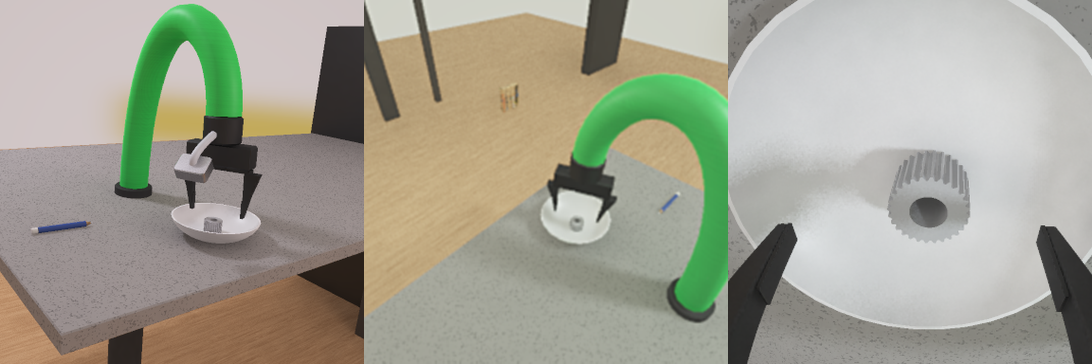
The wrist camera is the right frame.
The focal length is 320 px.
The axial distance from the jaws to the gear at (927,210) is 2.6 centimetres.
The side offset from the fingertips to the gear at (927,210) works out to 0.4 centimetres right.
